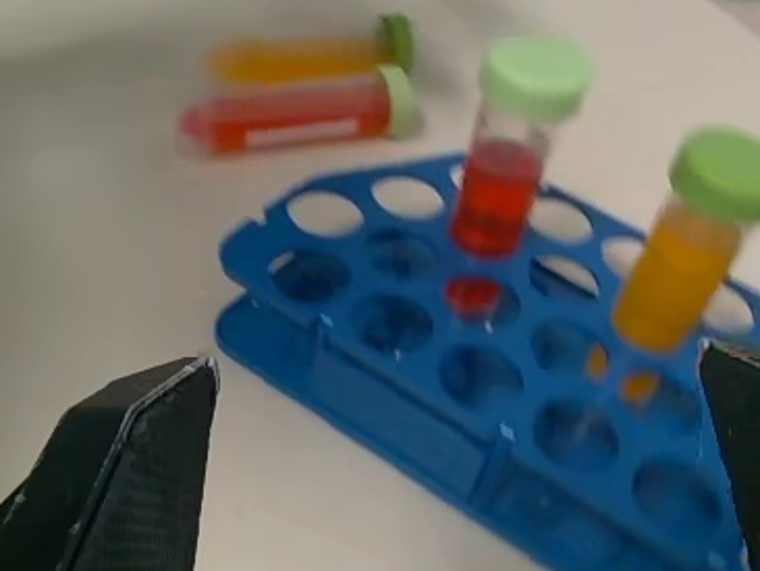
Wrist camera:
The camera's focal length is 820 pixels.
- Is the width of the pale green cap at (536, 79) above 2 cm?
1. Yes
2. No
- 1
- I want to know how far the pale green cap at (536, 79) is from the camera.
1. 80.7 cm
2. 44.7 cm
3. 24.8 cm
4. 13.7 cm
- 3
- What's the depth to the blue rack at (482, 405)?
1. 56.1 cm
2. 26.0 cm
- 2
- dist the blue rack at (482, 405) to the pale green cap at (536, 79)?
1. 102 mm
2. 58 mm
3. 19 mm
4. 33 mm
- 1
